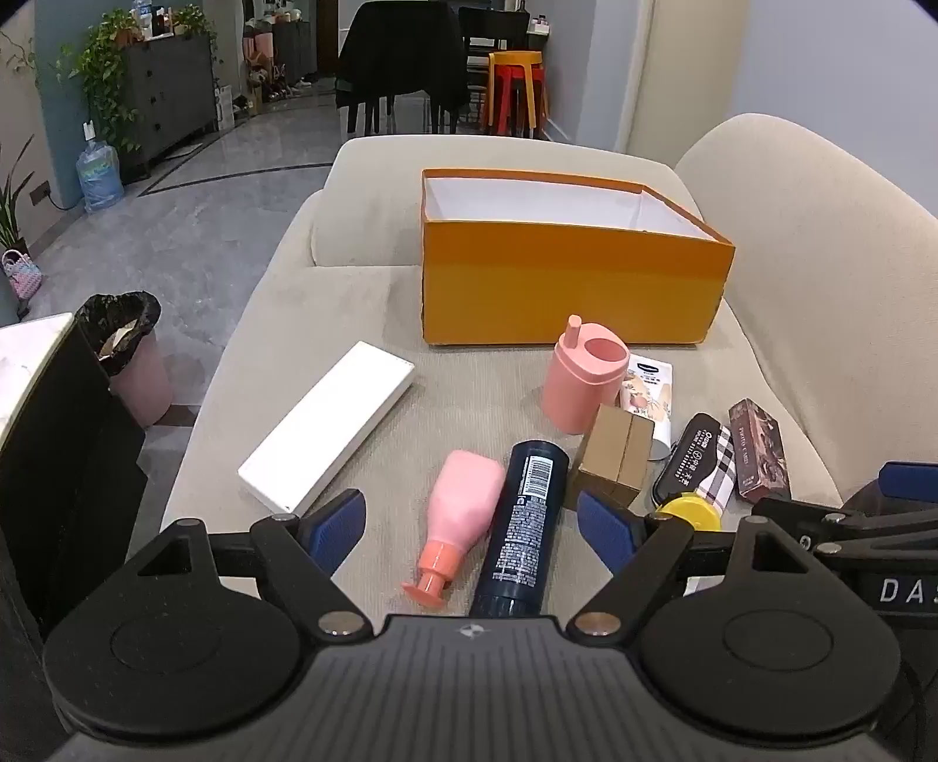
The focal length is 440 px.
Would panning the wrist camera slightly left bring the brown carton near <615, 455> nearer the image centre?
no

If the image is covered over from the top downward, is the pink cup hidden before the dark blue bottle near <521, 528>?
yes

